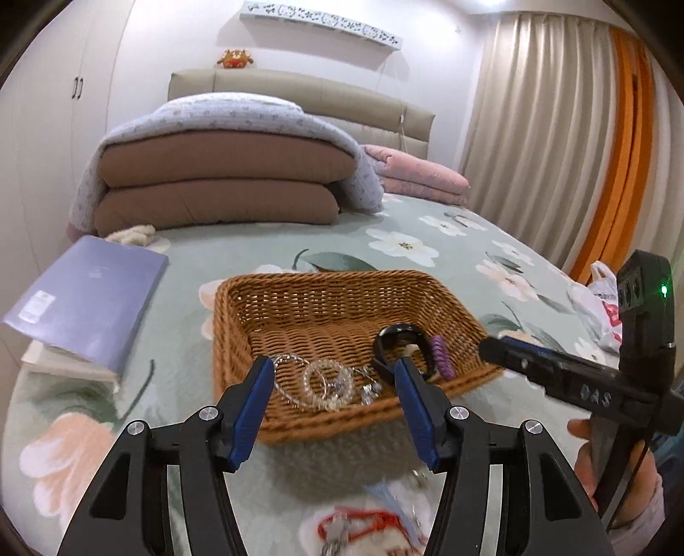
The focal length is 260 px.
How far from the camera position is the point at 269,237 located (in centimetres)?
54.4

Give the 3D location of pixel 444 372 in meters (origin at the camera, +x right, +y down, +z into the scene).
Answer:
(0.107, 0.079, 0.240)

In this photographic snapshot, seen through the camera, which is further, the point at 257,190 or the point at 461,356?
the point at 257,190

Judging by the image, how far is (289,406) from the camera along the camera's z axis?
0.22m

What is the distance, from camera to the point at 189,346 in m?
0.26

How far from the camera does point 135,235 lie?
36.9cm

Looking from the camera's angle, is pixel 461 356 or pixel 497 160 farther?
pixel 497 160

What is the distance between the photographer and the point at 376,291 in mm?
347

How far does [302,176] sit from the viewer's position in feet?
1.96

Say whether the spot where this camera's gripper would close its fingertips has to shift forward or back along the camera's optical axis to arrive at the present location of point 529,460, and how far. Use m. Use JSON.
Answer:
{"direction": "back", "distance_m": 0.080}

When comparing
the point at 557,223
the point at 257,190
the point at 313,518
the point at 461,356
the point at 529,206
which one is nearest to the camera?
the point at 313,518

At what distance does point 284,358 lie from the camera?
25.8 centimetres

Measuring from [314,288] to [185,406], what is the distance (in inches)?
7.73

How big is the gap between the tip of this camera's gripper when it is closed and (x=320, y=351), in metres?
0.15

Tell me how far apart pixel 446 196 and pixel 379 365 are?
4.702 ft

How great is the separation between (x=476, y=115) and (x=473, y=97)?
235 millimetres

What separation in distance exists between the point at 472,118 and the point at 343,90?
125.2 centimetres

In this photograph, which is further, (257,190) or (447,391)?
(257,190)

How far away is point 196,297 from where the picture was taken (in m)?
0.34

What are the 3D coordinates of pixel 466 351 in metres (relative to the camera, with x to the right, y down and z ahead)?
(0.159, 0.072, 0.292)

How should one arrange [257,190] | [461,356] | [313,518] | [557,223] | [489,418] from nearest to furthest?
[313,518] → [489,418] → [461,356] → [257,190] → [557,223]

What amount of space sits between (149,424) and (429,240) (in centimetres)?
76.4

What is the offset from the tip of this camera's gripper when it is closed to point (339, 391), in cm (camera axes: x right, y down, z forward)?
(0.3, 5.7, 10.2)

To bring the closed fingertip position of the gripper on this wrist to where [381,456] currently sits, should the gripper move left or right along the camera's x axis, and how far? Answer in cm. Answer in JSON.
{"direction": "right", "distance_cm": 4.1}

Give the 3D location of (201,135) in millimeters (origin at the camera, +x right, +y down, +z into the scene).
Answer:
(-286, -335, 435)

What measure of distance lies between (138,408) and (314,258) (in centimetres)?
39.2

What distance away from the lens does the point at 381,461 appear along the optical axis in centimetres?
20.0
